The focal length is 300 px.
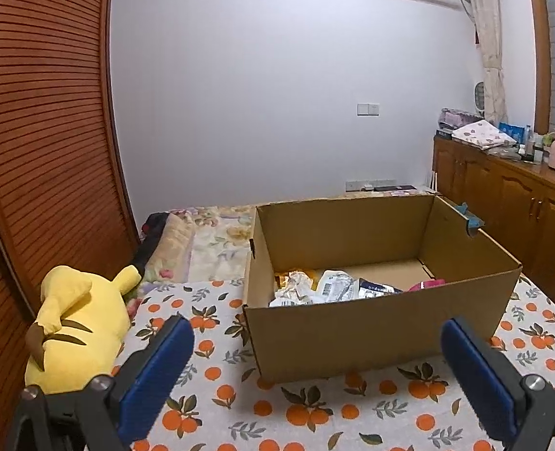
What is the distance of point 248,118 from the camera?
2.02 metres

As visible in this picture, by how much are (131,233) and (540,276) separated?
2.08 m

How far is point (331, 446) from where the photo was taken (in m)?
0.23

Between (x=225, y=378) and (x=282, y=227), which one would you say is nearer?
(x=225, y=378)

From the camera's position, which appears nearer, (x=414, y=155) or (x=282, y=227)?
(x=282, y=227)

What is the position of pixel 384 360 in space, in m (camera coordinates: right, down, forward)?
(0.117, 0.153, 0.296)

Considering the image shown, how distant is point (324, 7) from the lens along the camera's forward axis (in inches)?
66.08

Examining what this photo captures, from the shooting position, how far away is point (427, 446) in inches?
7.93

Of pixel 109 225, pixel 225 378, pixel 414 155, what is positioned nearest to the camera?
pixel 225 378

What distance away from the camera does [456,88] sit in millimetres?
1923

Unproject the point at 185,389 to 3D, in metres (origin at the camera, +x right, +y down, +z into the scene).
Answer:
(-0.115, 0.191, 0.302)

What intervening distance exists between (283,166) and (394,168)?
2.946ft

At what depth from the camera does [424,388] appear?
266mm

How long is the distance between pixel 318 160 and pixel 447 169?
1011mm

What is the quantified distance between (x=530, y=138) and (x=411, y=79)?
1.00 meters

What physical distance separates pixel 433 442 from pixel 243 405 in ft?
0.67

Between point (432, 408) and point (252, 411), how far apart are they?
0.19m

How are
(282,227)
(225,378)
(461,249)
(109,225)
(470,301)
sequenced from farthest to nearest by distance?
(109,225)
(282,227)
(461,249)
(225,378)
(470,301)

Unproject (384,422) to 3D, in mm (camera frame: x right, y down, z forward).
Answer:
(101, 201, 239)

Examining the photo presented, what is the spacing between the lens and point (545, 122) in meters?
1.27

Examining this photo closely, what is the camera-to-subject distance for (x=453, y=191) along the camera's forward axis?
1.96 m

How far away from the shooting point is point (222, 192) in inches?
88.56

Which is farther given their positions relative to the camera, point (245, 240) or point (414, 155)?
point (414, 155)
